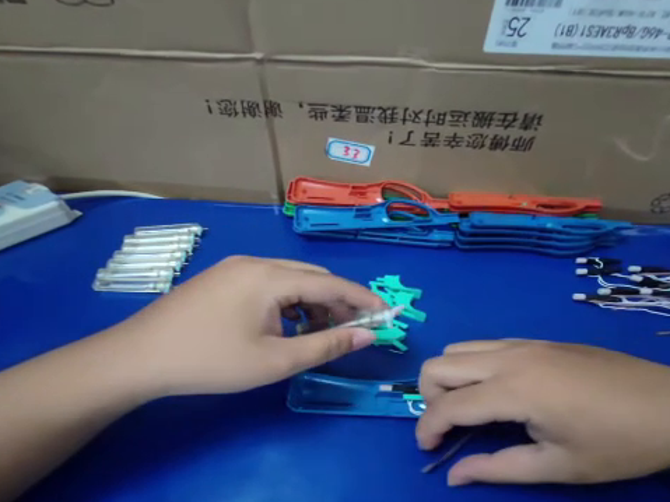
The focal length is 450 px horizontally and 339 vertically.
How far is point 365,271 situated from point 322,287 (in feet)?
0.614

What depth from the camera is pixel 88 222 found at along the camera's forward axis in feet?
1.642

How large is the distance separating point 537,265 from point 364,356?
0.665 ft

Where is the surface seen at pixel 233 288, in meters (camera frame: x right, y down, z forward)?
(-0.046, 0.023, 0.207)

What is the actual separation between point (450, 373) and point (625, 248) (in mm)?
303

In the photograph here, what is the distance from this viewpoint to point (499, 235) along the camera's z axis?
16.13 inches

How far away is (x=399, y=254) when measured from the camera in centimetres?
41.7

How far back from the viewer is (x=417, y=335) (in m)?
0.313

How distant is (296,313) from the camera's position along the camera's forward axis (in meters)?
0.279

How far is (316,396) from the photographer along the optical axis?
0.265m

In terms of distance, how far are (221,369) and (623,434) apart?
0.566ft

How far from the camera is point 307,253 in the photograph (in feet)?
1.434

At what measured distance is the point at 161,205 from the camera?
52.5cm

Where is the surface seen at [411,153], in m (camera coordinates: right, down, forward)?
(0.072, -0.116, 0.432)

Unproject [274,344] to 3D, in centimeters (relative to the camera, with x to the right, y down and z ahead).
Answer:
(-2.7, 5.6, 20.0)

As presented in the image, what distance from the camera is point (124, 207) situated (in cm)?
51.6

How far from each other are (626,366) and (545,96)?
0.301 m
